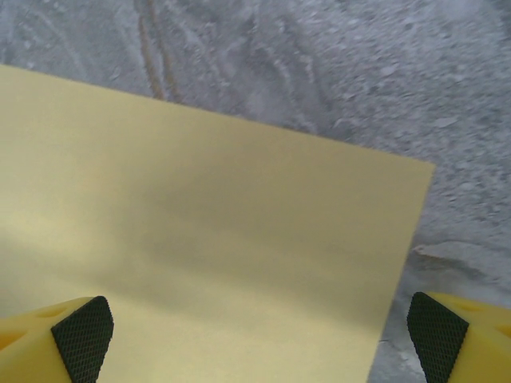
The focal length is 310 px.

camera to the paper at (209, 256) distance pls Roughly 108 millimetres.
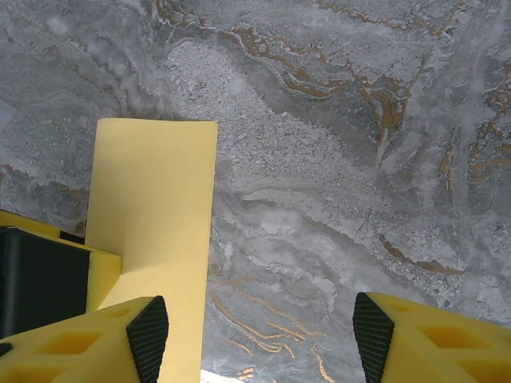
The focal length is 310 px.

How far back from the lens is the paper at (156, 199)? 213 millimetres from the camera.
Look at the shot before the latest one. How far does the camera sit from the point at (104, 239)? Roughly 113 millimetres from the viewpoint.
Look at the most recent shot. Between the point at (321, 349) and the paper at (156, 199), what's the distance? About 138 millimetres apart.
